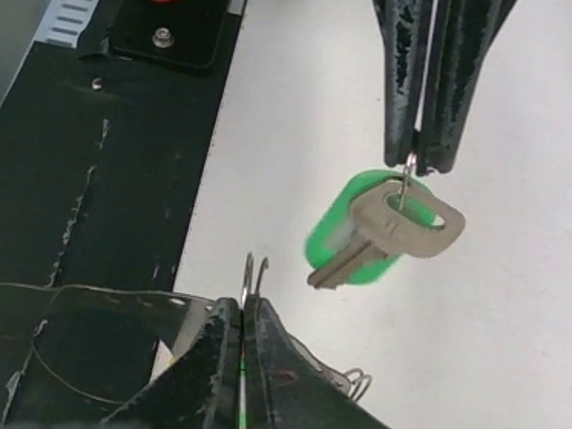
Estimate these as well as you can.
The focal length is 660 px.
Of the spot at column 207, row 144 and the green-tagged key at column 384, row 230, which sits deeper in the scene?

The spot at column 207, row 144

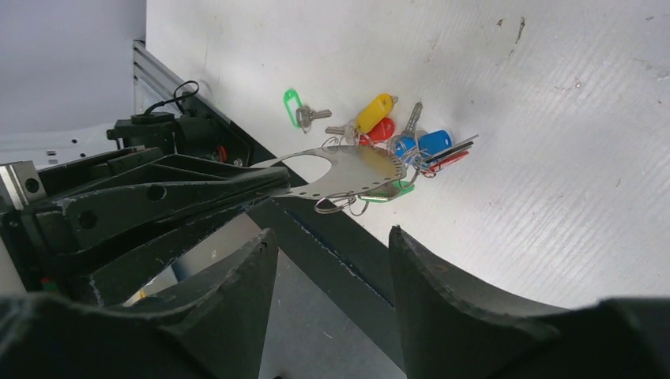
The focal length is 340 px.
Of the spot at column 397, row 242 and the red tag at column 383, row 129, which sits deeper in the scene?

The red tag at column 383, row 129

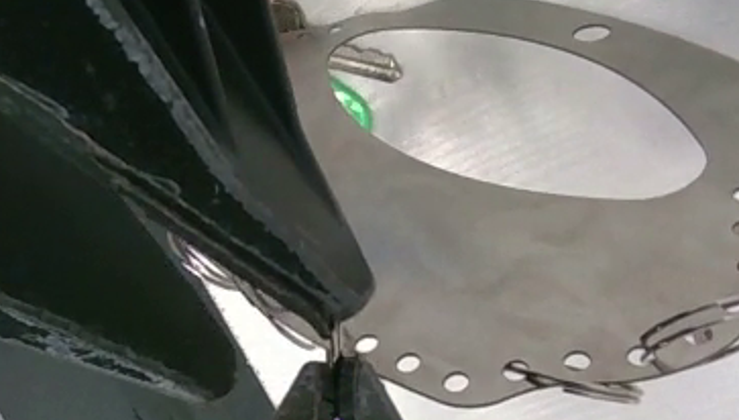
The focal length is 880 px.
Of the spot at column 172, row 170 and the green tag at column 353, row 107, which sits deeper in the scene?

The green tag at column 353, row 107

